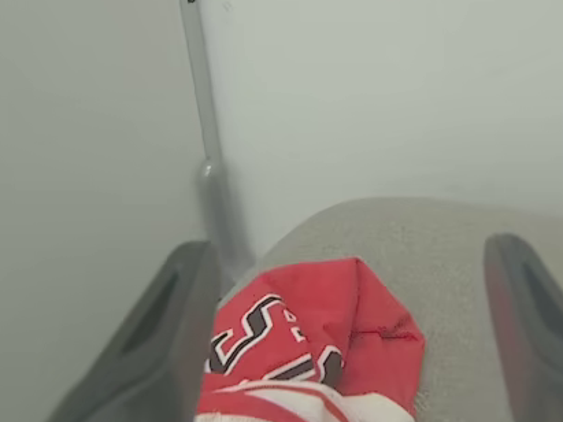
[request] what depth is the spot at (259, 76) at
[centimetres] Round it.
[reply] About 80 centimetres.
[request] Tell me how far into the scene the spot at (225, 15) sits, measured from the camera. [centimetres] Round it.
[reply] About 78 centimetres.
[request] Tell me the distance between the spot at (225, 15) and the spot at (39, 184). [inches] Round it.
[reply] About 11 inches.
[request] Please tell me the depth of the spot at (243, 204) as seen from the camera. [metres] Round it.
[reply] About 0.91 metres.
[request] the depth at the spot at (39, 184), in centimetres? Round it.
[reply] About 65 centimetres.
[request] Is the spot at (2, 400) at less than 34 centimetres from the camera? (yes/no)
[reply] No.
